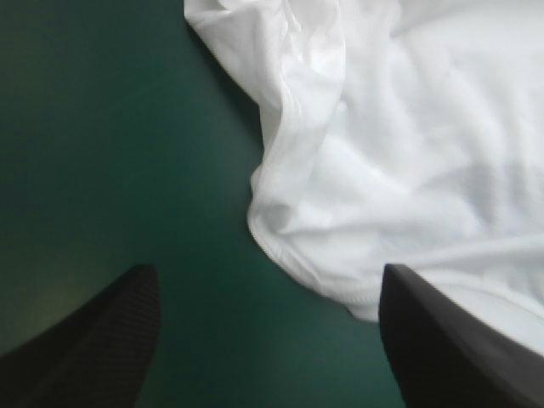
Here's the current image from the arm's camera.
Any idea how far the point at (x=480, y=230) is from the point at (x=119, y=157)?
A) 29.6 centimetres
B) 19.7 centimetres
C) 44.5 centimetres
-> B) 19.7 centimetres
What's the depth to the point at (x=284, y=65)?
A) 46.6 centimetres
B) 11.2 centimetres
C) 94.8 centimetres
D) 22.9 centimetres
-> D) 22.9 centimetres
The point at (x=480, y=230) is how far from the camera?
A) 22.7 centimetres
B) 10.6 centimetres
-> A) 22.7 centimetres
What's the range from the camera to the point at (x=305, y=54)?
A) 11.7 centimetres
B) 5.9 centimetres
C) 45.4 centimetres
D) 23.1 centimetres
-> D) 23.1 centimetres
For this image, determine the depth of the point at (x=49, y=69).
A) 23.1 centimetres
B) 13.0 centimetres
C) 7.3 centimetres
-> A) 23.1 centimetres
I'd like the distance from the camera to the point at (x=119, y=157).
A) 22.6 centimetres
B) 13.9 centimetres
C) 36.9 centimetres
-> A) 22.6 centimetres
From where this photo was taken, how far away is the point at (x=364, y=136)?
A) 22.8 centimetres
B) 49.5 centimetres
-> A) 22.8 centimetres
